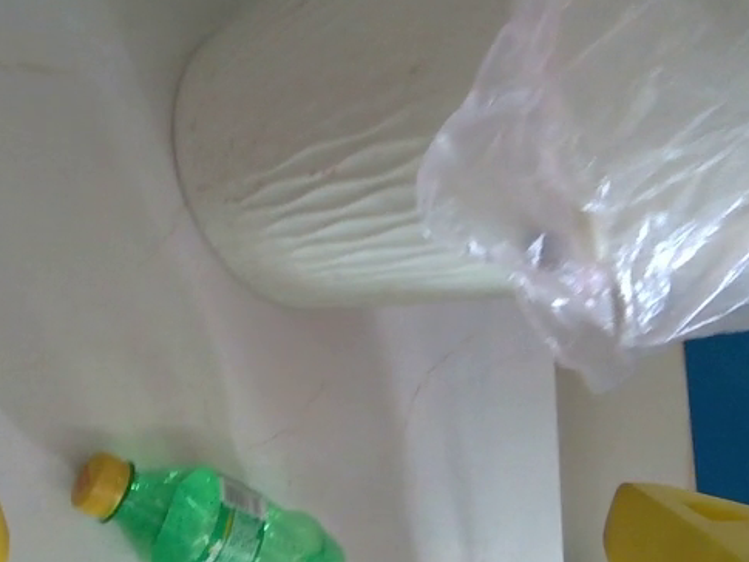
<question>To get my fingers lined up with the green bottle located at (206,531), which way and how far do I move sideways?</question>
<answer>1.8 in to the left</answer>
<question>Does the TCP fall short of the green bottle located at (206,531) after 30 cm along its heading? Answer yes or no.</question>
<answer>no</answer>
